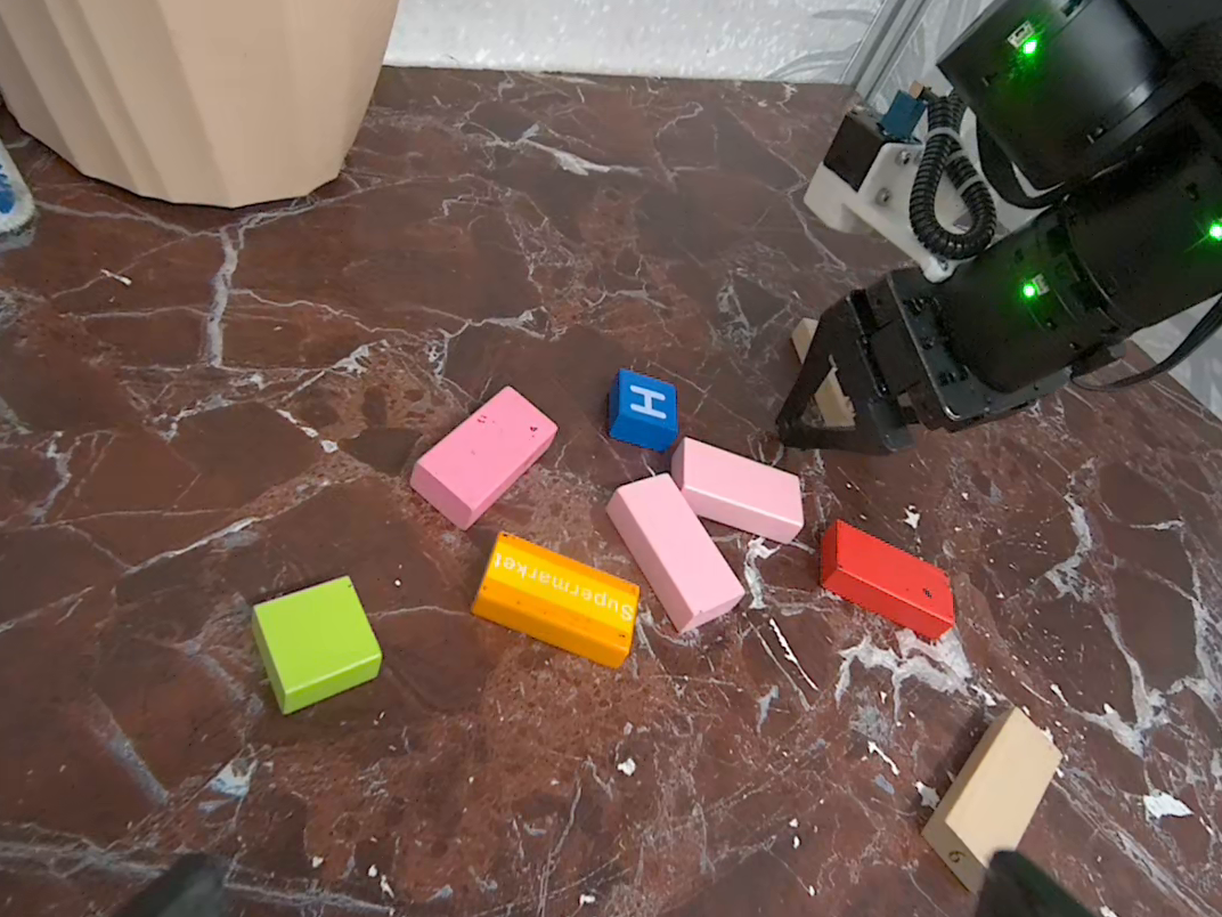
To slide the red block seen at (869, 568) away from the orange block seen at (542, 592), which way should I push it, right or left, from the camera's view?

right

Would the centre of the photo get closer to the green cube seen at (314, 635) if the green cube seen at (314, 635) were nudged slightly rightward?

yes

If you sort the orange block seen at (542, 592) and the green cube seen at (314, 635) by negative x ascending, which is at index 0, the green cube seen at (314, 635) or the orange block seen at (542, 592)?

the orange block

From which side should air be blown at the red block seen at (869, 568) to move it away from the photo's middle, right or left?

left

